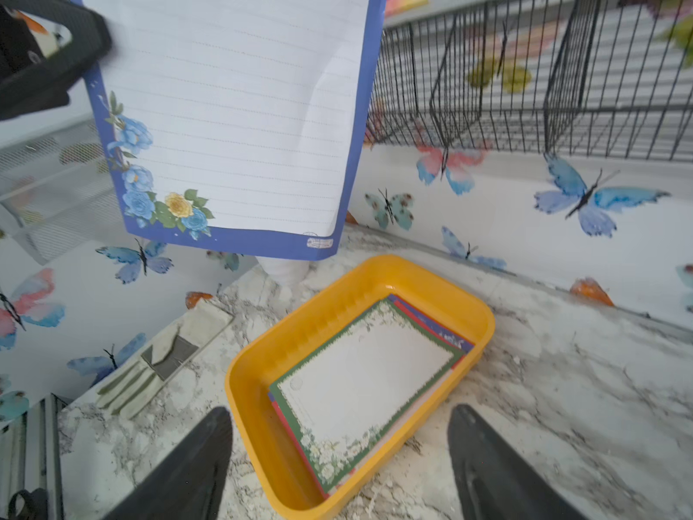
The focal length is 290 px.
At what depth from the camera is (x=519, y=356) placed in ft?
1.413

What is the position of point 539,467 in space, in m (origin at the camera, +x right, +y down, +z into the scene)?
(0.212, 0.213, 0.332)

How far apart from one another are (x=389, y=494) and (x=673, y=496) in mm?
272

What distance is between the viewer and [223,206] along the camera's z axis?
18.6 cm

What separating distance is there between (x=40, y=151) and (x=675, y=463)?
896mm

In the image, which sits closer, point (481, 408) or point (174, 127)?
point (174, 127)

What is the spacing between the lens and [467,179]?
50.6cm

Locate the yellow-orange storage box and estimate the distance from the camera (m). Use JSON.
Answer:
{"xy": [257, 404], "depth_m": 0.435}

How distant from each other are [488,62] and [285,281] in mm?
495

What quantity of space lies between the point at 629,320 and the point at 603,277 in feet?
0.205

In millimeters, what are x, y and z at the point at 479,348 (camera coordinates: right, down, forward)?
(166, 103, 376)

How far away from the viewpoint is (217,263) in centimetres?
74.1

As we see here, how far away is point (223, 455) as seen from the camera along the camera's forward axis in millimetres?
88

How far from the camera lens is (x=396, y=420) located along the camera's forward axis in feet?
1.251

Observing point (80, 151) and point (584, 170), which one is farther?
point (80, 151)

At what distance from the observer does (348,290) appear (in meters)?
0.526

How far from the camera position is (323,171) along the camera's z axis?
188 millimetres

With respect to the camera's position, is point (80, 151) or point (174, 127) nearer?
point (174, 127)
